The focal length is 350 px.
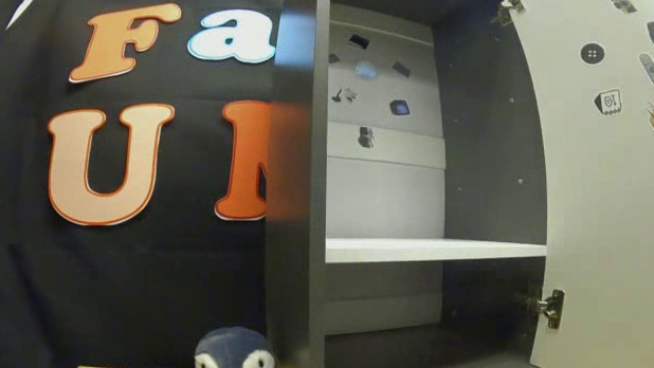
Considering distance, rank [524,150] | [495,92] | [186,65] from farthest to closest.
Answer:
[186,65] > [495,92] > [524,150]

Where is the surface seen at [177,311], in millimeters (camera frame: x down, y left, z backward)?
(293, 321, -616)

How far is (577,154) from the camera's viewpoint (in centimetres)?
36.6

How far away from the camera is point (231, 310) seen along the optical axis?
2.098ft

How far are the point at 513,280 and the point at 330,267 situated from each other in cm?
30.7

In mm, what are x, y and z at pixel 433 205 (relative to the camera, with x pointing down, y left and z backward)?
(44, -211, -647)

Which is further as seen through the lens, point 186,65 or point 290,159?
point 186,65

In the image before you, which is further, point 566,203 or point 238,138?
point 238,138

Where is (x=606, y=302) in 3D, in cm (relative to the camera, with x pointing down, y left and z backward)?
(13.9, -34.3, -28.1)

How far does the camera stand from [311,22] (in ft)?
1.128

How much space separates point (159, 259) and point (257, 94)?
468 millimetres

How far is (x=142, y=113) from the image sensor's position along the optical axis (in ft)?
2.179

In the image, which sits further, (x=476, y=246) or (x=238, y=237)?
(x=238, y=237)

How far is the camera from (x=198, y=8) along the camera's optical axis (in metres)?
0.794

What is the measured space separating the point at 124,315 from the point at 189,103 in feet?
1.820

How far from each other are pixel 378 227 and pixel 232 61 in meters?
0.565

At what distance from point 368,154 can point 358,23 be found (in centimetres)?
37.0

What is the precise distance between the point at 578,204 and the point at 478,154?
24.2 cm

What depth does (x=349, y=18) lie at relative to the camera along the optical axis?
697mm

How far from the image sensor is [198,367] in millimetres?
323

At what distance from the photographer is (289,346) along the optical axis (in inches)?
13.76

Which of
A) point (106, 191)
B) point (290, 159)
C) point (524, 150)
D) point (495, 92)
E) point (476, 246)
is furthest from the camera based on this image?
point (106, 191)

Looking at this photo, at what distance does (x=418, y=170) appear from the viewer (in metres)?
0.648
